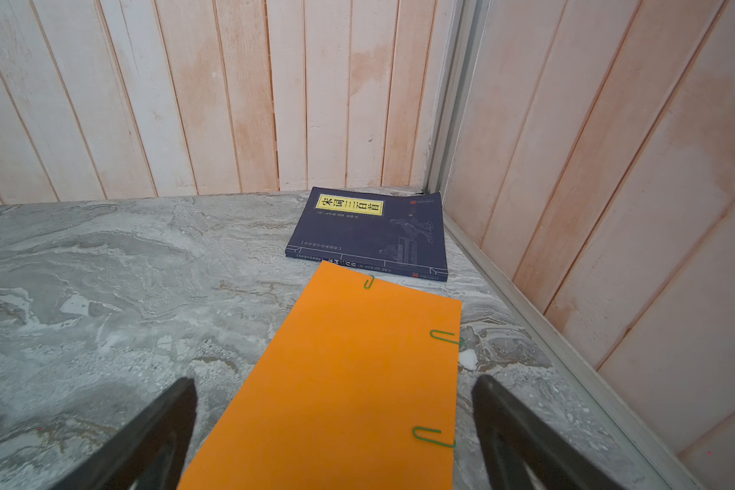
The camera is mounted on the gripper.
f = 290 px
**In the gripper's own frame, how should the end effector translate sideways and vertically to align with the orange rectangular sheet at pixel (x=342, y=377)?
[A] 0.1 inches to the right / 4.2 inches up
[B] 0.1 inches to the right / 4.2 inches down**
B

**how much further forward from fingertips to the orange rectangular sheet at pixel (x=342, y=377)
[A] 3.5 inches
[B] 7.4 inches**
A

